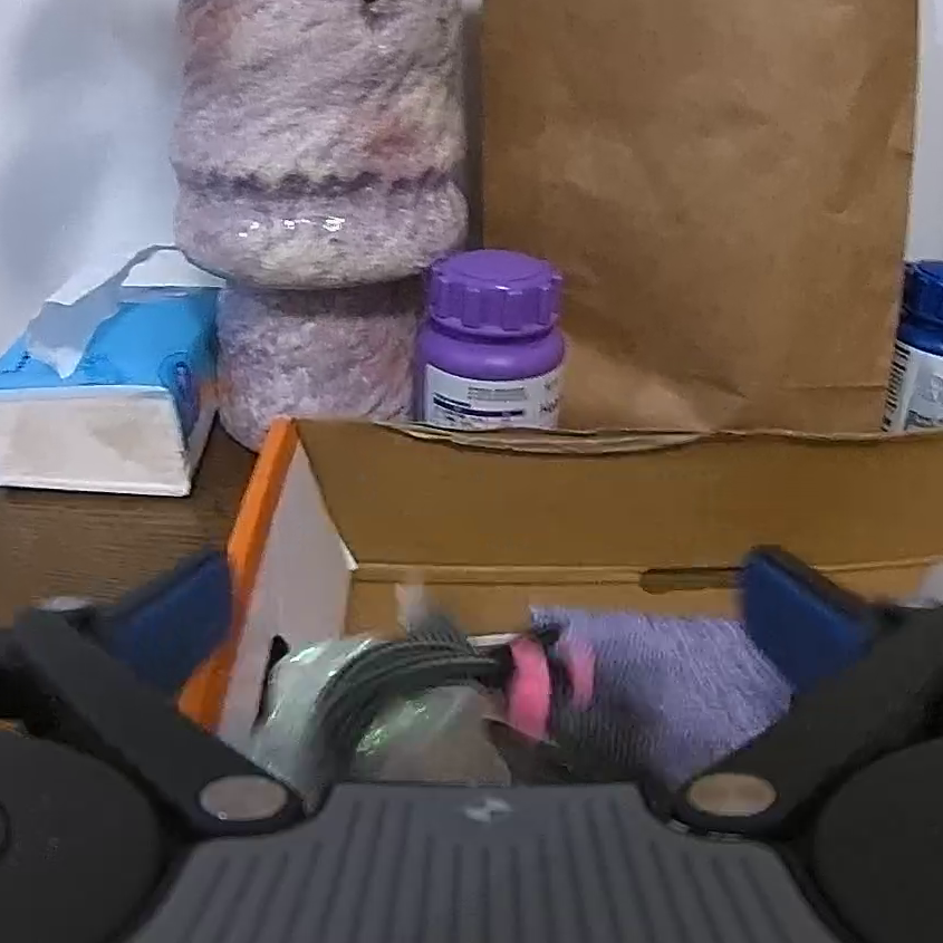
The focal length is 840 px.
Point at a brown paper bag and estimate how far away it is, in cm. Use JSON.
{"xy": [703, 76], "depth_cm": 33.0}
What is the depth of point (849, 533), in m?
0.310
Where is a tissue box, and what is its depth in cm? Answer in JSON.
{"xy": [126, 423], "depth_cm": 32.9}
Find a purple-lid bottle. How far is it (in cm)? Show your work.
Pixel: (492, 343)
Endpoints: (420, 338), (564, 340)
Apparent size = sqrt((564 - 420)^2 + (340 - 338)^2) = 144 px
Physical size: about 5.9 cm
Depth = focal length * physical size / apparent size = 840 * 5.9 / 144 = 34.4 cm
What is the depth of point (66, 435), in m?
0.327
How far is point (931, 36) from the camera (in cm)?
37.2
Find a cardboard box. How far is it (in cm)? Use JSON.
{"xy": [504, 523], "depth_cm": 29.8}
